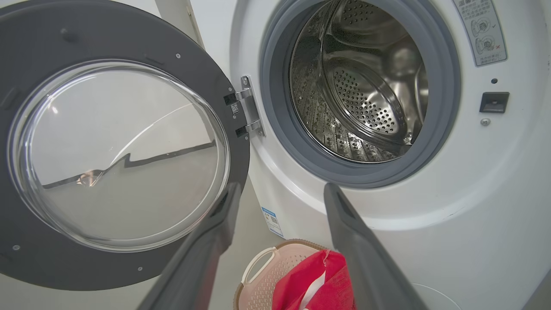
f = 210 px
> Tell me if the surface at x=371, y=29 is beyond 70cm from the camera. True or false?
false
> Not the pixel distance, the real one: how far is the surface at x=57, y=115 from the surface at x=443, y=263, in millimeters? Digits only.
595
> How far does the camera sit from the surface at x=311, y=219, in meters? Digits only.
0.490
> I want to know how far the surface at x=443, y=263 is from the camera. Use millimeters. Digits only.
307
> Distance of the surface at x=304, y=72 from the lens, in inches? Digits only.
22.2
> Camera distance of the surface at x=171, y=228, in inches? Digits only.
15.5
